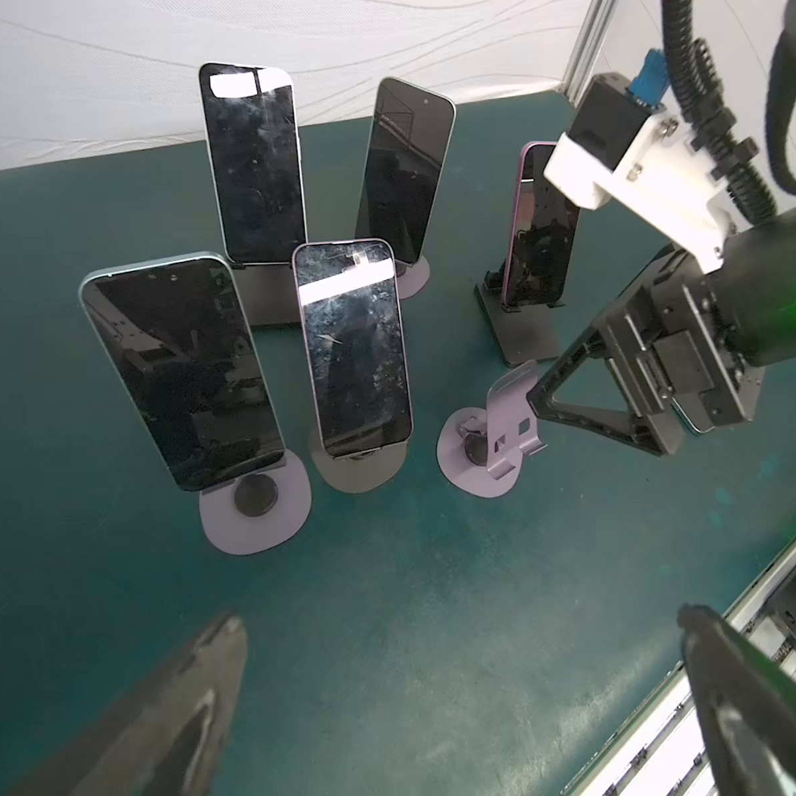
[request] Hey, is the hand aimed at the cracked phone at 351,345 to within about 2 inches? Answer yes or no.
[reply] No
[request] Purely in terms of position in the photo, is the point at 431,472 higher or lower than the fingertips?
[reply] Higher
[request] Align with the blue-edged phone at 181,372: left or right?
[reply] Left
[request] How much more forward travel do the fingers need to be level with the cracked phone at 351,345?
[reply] 24.4 centimetres
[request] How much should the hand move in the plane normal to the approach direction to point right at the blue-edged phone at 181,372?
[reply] 16.1 centimetres to the left, then 2.6 centimetres down
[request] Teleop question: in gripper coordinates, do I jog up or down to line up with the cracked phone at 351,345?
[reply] Down
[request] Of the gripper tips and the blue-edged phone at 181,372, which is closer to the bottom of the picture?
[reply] The gripper tips
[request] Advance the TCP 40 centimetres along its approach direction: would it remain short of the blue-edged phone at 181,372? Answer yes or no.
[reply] No
